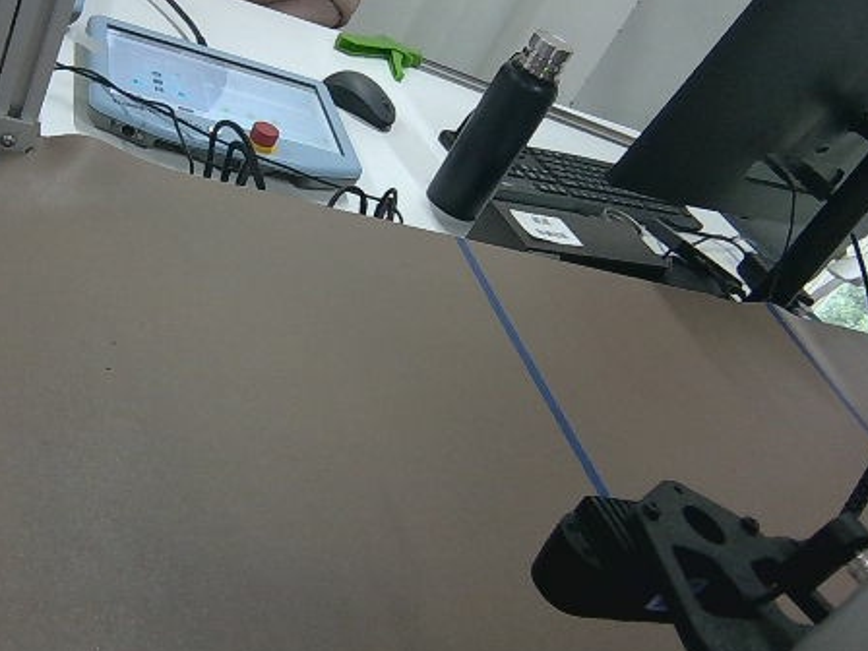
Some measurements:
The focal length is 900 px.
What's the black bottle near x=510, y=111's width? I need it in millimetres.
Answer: About 65 millimetres
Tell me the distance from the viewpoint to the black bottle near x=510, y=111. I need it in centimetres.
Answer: About 99.0 centimetres
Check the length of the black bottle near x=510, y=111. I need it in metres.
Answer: About 0.229 metres
